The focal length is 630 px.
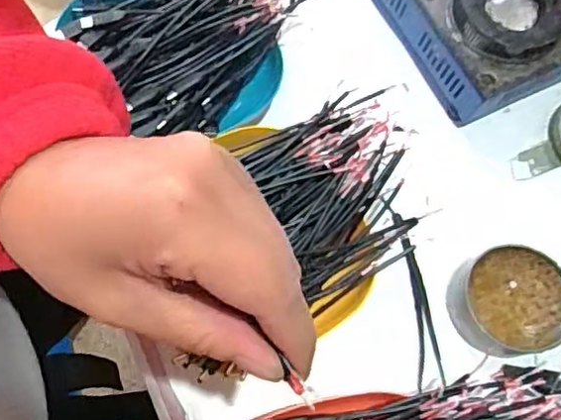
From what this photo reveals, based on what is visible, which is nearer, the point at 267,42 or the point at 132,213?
the point at 132,213

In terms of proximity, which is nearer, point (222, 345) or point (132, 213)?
point (132, 213)

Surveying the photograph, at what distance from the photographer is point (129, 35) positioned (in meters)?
0.403

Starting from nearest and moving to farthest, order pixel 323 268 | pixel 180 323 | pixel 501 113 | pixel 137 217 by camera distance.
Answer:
pixel 137 217
pixel 180 323
pixel 323 268
pixel 501 113

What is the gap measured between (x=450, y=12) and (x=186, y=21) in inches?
6.75

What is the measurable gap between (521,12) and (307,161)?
17.0 centimetres

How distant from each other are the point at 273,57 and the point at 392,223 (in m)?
0.137

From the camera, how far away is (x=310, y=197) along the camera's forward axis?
374 mm

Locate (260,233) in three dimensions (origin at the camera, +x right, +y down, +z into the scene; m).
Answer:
(-0.007, 0.007, 0.197)

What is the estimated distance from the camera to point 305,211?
372 millimetres

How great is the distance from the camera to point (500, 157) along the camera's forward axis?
1.448 ft

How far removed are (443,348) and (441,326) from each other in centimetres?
1.4

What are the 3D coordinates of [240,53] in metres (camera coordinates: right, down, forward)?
(-0.027, -0.102, 0.413)

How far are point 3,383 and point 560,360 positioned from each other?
324 millimetres

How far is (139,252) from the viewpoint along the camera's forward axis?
0.595ft

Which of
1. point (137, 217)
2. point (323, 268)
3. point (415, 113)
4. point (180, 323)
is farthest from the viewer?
point (415, 113)

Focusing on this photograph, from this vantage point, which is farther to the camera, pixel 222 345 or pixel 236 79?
pixel 236 79

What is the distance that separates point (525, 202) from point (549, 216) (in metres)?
0.017

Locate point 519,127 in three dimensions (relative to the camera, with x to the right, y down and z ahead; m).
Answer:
(0.160, -0.056, 0.452)

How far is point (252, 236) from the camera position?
193 mm

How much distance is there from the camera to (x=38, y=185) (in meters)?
0.199

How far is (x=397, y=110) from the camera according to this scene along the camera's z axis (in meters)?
0.398

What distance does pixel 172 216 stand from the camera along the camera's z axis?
0.580 ft
